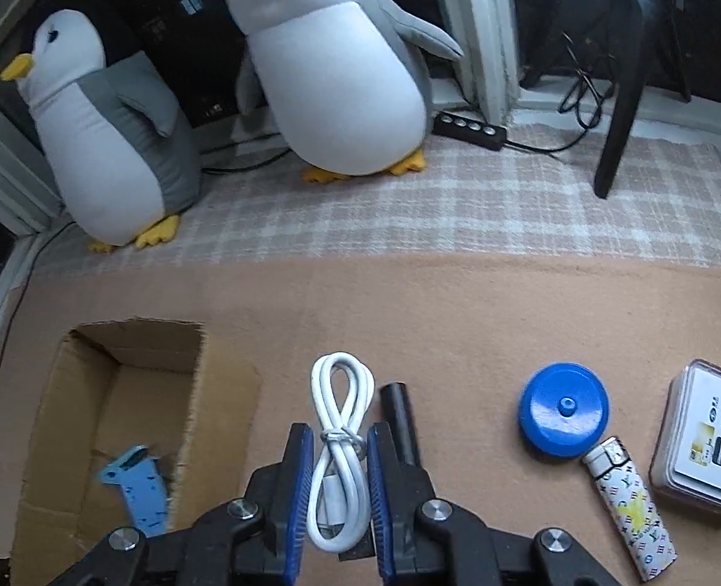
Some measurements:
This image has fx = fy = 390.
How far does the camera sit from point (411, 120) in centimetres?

Roughly 27.4 centimeters

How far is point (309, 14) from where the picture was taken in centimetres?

Roughly 20.6 centimeters

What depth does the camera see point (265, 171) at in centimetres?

Roughly 37.8 centimeters

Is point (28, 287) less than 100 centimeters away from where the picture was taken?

Yes

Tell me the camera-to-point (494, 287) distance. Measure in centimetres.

Roughly 23.7 centimeters

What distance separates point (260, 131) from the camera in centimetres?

Roughly 40.1 centimeters

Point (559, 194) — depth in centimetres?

Roughly 26.4 centimeters

